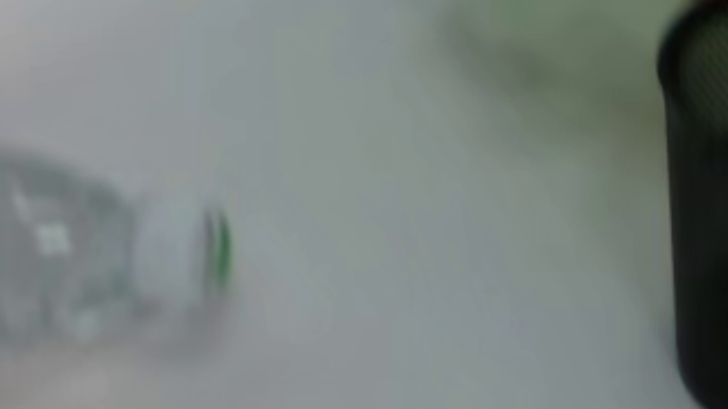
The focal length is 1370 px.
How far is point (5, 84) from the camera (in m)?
0.536
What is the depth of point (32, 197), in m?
0.398
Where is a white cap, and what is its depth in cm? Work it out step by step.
Position in the image: (182, 236)
Endpoints: (180, 199), (180, 308)
Size in the image = 308 - 199 = 109 px
Physical size ~ 3.1 cm
Distance from the camera = focal length * physical size / size in the image = 1370 * 3.1 / 109 = 39.0 cm
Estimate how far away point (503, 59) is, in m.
0.518
